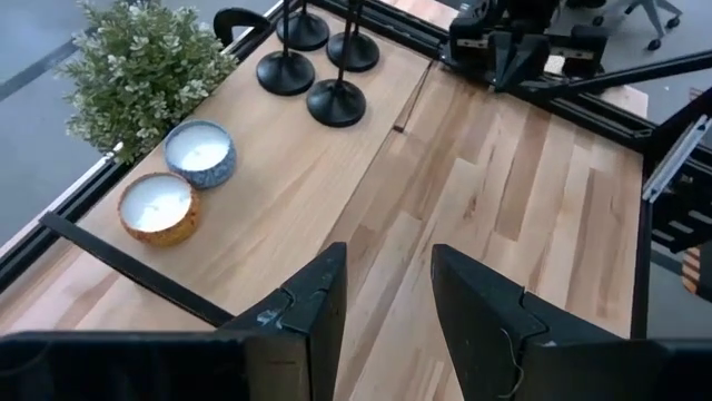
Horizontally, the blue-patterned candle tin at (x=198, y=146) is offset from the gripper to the left.
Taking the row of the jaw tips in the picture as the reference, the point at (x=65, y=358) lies below it.
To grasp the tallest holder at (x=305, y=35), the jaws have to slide left.
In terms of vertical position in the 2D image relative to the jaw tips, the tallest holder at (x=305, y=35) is further up.
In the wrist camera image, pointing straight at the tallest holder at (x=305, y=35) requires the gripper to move up.
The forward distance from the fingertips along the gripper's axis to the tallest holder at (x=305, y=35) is 41 centimetres.
